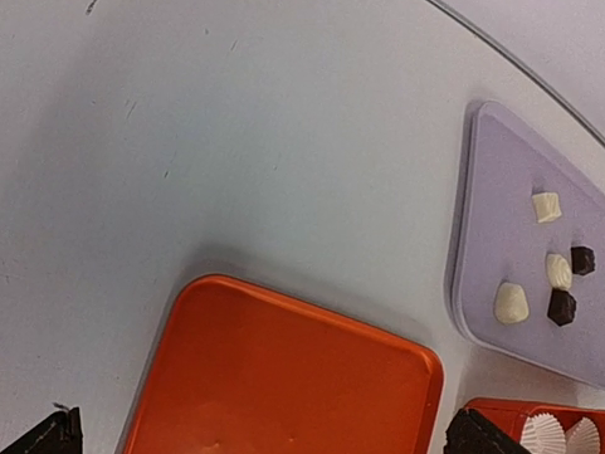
Q: From where this photo was taken, how far away is point x=133, y=277?
A: 21.6 centimeters.
Q: distance point x=167, y=82 and point x=420, y=209
A: 19.7 centimeters.
Q: I want to know how far point x=586, y=371 is from point x=598, y=381.
A: 3.1 centimeters.
Q: Is point x=167, y=82 or is point x=420, y=209 the farther one from the camera?
A: Point x=420, y=209.
Q: Which one is closer to the lens, point x=333, y=143 or point x=586, y=371, in this image?
A: Point x=333, y=143.
Q: Distance of point x=337, y=84 from the lens?
A: 30.4 centimeters.
Q: Guess how far point x=598, y=381 is from the lens.
A: 36.7 centimeters.
Q: I'm wondering how far point x=337, y=84 is from point x=133, y=277.
A: 19.7 centimeters.
